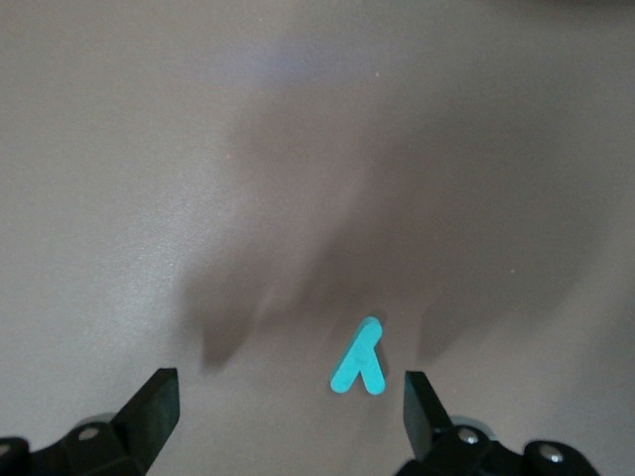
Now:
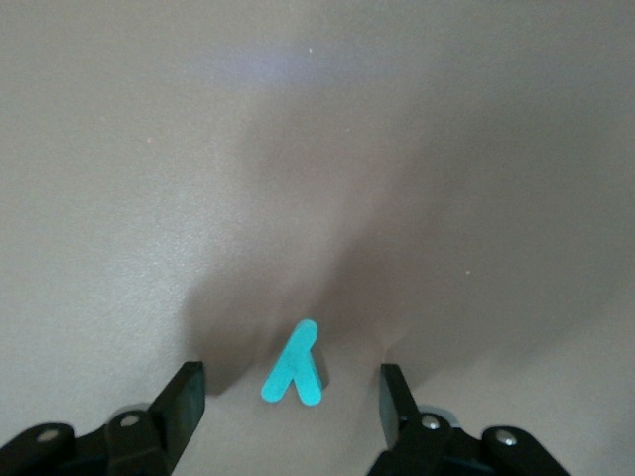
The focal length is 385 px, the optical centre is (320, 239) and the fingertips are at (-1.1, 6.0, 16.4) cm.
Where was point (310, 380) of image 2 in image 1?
[375, 372]
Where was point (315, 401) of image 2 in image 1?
[379, 390]
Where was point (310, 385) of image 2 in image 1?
[374, 376]
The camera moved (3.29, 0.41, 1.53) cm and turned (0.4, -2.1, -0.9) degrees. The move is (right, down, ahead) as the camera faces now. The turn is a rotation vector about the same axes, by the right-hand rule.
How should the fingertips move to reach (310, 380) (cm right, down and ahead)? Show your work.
Same point in image 1: (375, 372)
Lens distortion: small
Corrected for the turn = (375, 372) rotated by (-0.4, 2.1, 0.9) degrees = (387, 377)
Shift in x = 387 - 310 = 77 px
Pixels from centre = 387 - 320 = 67 px
Depth = (focal length * move right - pixels from centre * move ahead) / shift = (385 * 3.29 - 67 * 1.53) / 77 = (1266.65 - 102.51) / 77 = 1164.14 / 77 = 15.1 cm
Right of the camera = (x - centre x) * depth / focal length = (310 - 320) * 15.1 / 385 = -0.4 cm
Down from the camera = (y - centre y) * depth / focal length = (380 - 239) * 15.1 / 385 = 5.5 cm
From the fingertips = (right, down, depth) - fingertips = (-0.4, 5.5, 15.1) - (-1.1, 6.0, 16.4) = (0.7, -0.5, -1.3) cm
Between the fingers? yes
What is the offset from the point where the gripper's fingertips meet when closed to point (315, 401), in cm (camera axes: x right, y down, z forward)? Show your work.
Same point in image 1: (379, 390)
Lens distortion: small
Corrected for the turn = (379, 390) rotated by (-0.4, 2.1, 0.9) degrees = (391, 395)
Shift in x = 391 - 315 = 76 px
Pixels from centre = 391 - 320 = 71 px
Depth = (focal length * move right - pixels from centre * move ahead) / shift = (385 * 3.29 - 71 * 1.53) / 76 = (1266.65 - 108.63) / 76 = 1158.02 / 76 = 15.2 cm
Right of the camera = (x - centre x) * depth / focal length = (315 - 320) * 15.2 / 385 = -0.2 cm
Down from the camera = (y - centre y) * depth / focal length = (401 - 239) * 15.2 / 385 = 6.4 cm
From the fingertips = (right, down, depth) - fingertips = (-0.2, 6.4, 15.2) - (-1.1, 6.0, 16.4) = (0.9, 0.4, -1.2) cm
Between the fingers? yes
